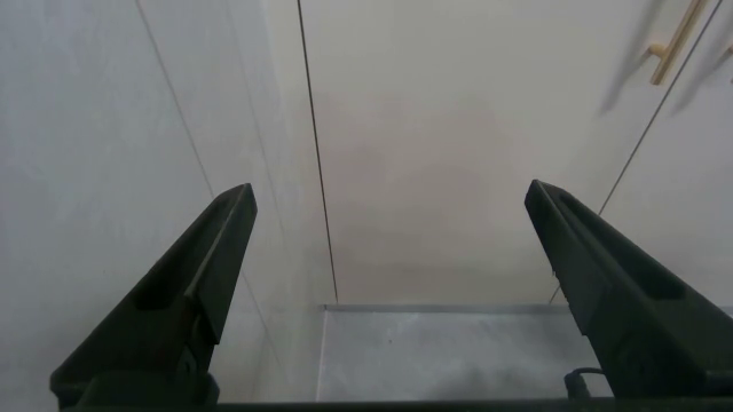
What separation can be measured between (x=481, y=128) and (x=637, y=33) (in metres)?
0.163

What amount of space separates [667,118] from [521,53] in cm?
20.1

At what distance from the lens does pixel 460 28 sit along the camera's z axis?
344 mm

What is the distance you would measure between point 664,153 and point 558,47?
0.219m

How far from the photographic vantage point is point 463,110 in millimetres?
405

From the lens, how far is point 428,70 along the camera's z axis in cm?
37.1

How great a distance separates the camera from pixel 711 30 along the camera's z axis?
350mm

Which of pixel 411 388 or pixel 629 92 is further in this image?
pixel 411 388

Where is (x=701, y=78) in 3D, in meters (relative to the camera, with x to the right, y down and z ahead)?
(0.349, -0.137, 0.383)

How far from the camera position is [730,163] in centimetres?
46.0

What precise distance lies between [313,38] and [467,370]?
61.2cm

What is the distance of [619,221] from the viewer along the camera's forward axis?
0.532m

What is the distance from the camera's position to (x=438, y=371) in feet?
2.235

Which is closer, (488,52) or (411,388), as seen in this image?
(488,52)

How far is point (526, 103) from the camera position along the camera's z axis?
40.0 centimetres

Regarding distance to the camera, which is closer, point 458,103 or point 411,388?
point 458,103

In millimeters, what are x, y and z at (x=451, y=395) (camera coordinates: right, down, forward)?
(156, 331, 665)

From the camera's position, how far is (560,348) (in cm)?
70.1

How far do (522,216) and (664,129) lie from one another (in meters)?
0.188

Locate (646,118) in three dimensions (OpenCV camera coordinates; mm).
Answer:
(316, -103, 415)

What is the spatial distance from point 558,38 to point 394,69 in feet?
0.515
